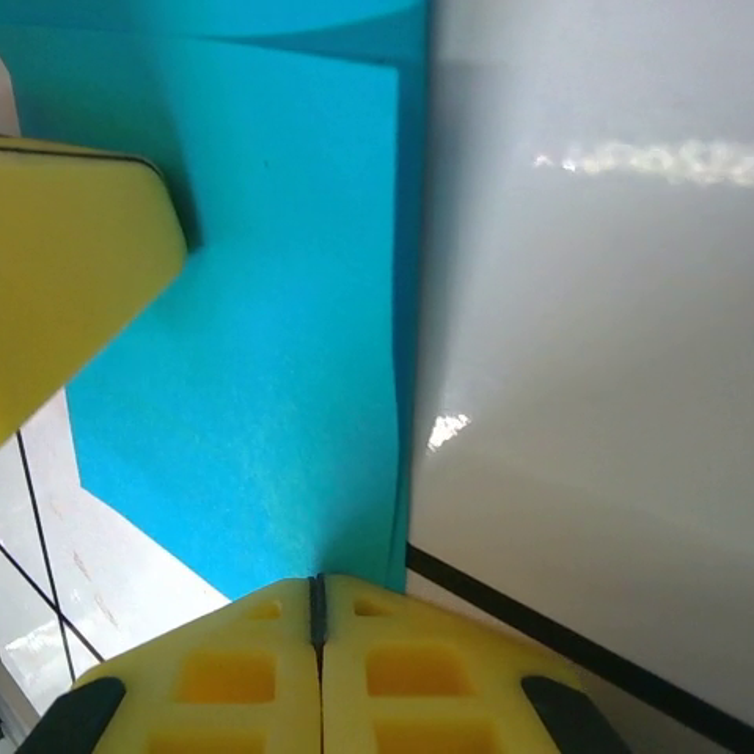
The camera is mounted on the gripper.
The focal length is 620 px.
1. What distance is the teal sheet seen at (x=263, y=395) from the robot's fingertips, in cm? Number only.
3.4
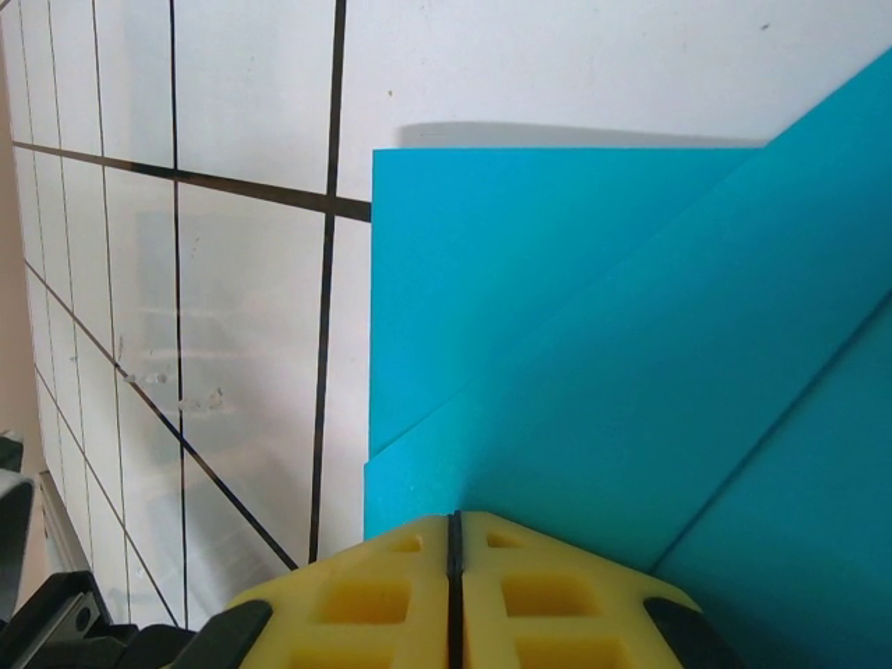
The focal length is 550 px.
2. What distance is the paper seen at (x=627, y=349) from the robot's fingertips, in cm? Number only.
4.6
